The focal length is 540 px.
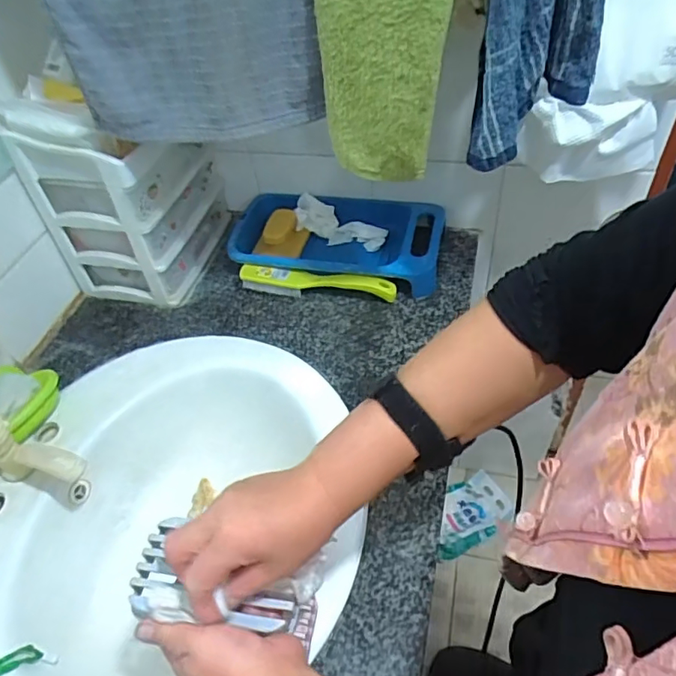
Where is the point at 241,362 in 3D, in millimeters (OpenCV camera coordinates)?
(-128, 32, 718)

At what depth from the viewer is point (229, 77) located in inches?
21.50

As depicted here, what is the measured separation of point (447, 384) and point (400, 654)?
0.913ft

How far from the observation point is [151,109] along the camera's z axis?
0.595 m

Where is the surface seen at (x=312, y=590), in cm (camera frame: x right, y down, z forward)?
(-2.0, 19.4, 41.7)

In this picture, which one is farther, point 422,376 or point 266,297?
point 266,297

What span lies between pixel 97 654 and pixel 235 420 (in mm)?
297

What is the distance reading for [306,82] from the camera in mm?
557

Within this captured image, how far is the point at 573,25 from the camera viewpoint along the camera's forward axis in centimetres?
46.2

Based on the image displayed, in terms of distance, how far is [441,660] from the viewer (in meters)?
1.115

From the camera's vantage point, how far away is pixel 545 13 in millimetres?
450

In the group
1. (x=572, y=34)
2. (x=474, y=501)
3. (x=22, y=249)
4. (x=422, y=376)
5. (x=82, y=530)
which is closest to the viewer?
(x=422, y=376)

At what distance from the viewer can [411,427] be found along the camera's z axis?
1.211 feet

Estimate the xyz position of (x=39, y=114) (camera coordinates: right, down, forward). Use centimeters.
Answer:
(-36.0, -27.0, 65.4)

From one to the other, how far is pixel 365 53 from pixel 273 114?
0.127 meters

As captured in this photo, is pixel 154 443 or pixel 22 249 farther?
pixel 22 249

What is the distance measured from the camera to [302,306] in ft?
2.622

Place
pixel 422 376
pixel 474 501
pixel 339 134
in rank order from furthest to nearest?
1. pixel 474 501
2. pixel 339 134
3. pixel 422 376

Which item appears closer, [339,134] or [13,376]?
[339,134]

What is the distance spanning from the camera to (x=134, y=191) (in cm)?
70.5

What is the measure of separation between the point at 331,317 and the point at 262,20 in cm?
39.0

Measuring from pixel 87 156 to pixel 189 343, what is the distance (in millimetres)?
270

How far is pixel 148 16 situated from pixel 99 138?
177 millimetres
